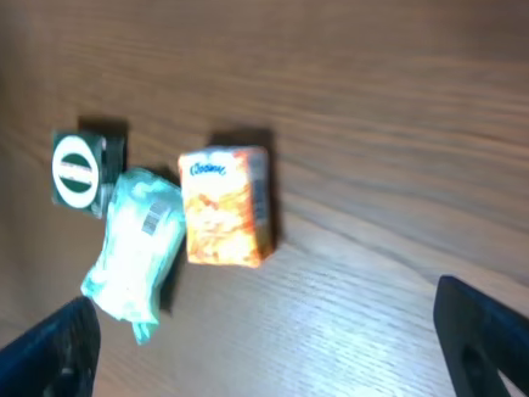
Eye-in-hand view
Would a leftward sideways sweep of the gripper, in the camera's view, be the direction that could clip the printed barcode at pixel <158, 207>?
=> Yes
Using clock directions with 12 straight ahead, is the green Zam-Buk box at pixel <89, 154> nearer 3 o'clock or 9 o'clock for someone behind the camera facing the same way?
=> 9 o'clock
